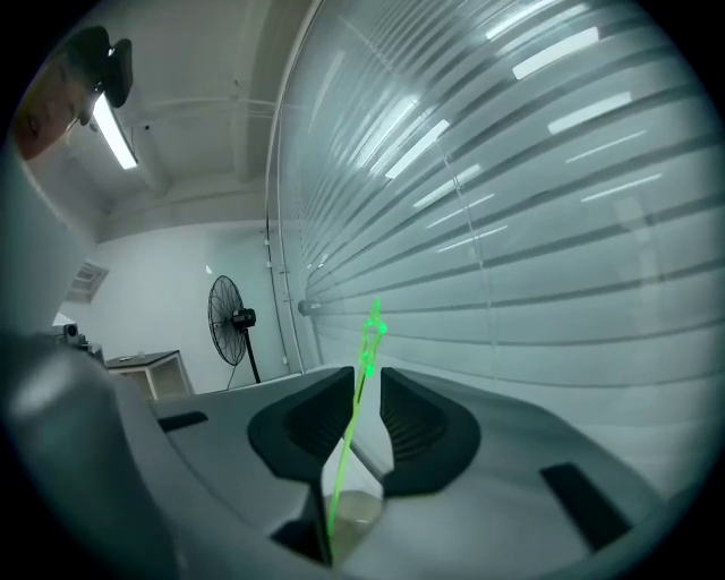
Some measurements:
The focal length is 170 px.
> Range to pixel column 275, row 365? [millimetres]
2054 mm
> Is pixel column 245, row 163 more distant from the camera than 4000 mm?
no
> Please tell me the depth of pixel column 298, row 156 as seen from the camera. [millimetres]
379 mm
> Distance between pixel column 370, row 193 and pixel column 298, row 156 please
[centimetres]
36.7 cm
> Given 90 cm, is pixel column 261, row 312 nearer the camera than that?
no
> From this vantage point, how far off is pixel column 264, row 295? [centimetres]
223.1 cm
